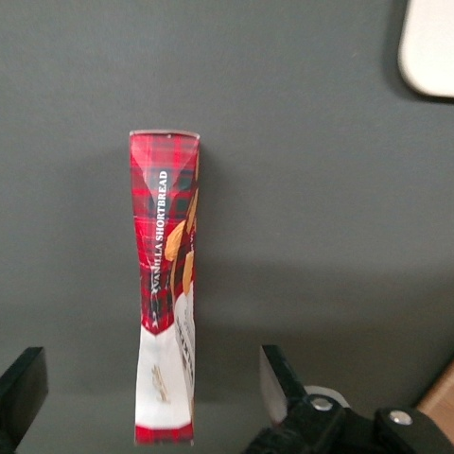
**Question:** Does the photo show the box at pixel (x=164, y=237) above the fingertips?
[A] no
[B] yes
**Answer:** B

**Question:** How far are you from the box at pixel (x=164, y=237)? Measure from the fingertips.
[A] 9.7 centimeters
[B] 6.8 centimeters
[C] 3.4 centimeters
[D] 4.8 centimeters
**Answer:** B

